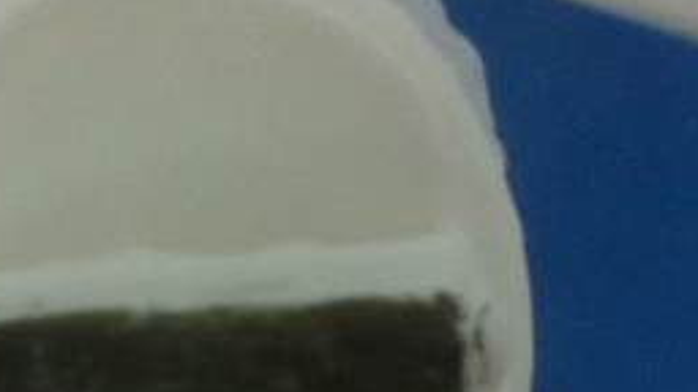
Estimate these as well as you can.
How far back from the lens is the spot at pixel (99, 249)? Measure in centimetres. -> 9.8 cm
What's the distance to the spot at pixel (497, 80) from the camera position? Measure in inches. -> 6.9 in
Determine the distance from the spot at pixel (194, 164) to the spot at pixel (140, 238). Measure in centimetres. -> 0.8 cm
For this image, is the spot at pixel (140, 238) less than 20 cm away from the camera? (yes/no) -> yes
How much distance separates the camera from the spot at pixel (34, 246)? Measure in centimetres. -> 9.8 cm
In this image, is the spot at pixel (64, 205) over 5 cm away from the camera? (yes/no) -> yes
